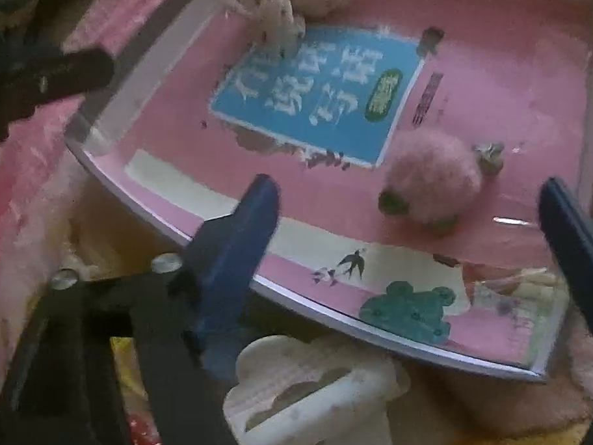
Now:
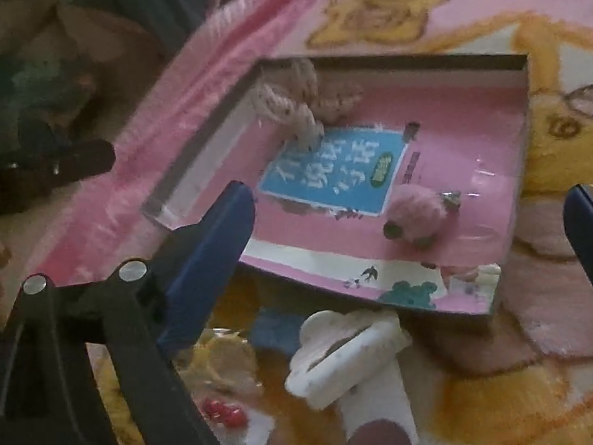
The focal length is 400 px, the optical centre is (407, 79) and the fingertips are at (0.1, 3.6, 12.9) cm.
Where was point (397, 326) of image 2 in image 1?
[390, 375]
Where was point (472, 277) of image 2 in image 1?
[510, 287]
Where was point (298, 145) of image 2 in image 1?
[268, 48]
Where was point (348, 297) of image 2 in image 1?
[314, 321]
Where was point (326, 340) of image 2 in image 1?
[276, 379]
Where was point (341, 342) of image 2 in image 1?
[300, 390]
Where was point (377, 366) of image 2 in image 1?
[355, 423]
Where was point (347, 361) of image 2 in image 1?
[308, 425]
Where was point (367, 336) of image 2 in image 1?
[341, 392]
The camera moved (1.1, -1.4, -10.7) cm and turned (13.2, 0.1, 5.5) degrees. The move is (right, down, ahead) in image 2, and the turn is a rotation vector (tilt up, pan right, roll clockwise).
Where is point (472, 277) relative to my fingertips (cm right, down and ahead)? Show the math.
Same point in image 1: (510, 287)
Lens distortion: significant, but it mostly cancels in the depth
With the camera's turn undone = (510, 287) rotated by (-13.2, -0.1, -5.5) degrees = (554, 409)
Disparity in y = 409 − 277 = 132 px
Pixels from centre = 409 − 79 = 330 px
Depth = (focal length × move down − pixels from centre × move ahead) ÷ disparity = (400 × (-1.4) − 330 × (-10.7)) ÷ 132 = (-560 − (-3531)) ÷ 132 = 2971 ÷ 132 = 22.5 cm
Right of the camera ≈ 4.0 cm
Down from the camera ≈ 12.3 cm
Offset = (right, down, depth) − fingertips = (4.0, 12.3, 22.5) − (0.1, 3.6, 12.9) = (3.9, 8.7, 9.6) cm
Between the fingers? no
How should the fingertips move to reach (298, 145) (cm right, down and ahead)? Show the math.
Same point in image 1: (268, 48)
Lens distortion: small
With the camera's turn undone = (268, 48) rotated by (-13.2, -0.1, -5.5) degrees = (268, 154)
Disparity in x = 268 − 298 = -30 px
Pixels from centre = 268 − 407 = -139 px
Depth = (focal length × move right − pixels from centre × move ahead) ÷ disparity = (400 × 1.1 − (-139) × (-10.7)) ÷ (-30) = (440 − 1487.3) ÷ (-30) = -1047.3 ÷ (-30) = 34.9 cm
Right of the camera ≈ -9.9 cm
Down from the camera ≈ 6.0 cm
Offset = (right, down, depth) − fingertips = (-9.9, 6.0, 34.9) − (0.1, 3.6, 12.9) = (-10.0, 2.4, 22.0) cm
Between the fingers? no
